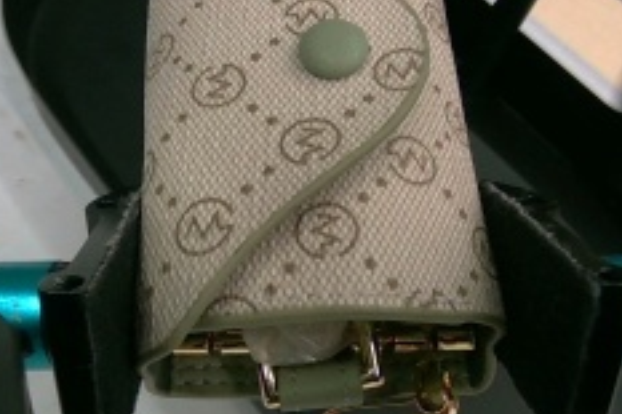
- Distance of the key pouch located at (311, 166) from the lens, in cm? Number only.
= 8.5
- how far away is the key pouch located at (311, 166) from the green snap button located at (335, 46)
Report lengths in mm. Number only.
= 21
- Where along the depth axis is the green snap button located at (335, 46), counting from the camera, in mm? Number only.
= 90
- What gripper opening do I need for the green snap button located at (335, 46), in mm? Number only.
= 11
